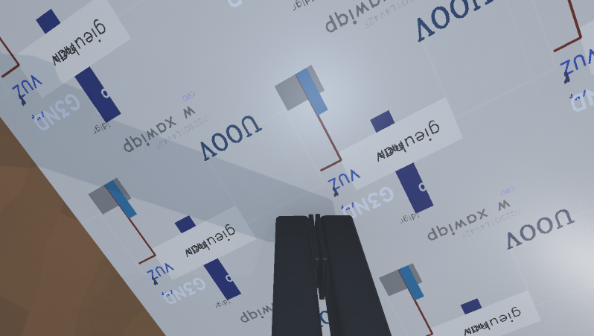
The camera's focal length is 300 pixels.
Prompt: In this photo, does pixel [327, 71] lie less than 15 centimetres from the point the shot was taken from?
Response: Yes

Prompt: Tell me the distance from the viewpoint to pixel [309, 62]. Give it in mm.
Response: 97 millimetres

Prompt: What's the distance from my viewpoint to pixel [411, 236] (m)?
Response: 0.110 metres

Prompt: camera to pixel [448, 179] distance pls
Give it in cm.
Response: 10.5 centimetres

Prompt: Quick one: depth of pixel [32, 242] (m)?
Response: 0.118 metres

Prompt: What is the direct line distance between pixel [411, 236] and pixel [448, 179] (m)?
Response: 0.024 metres

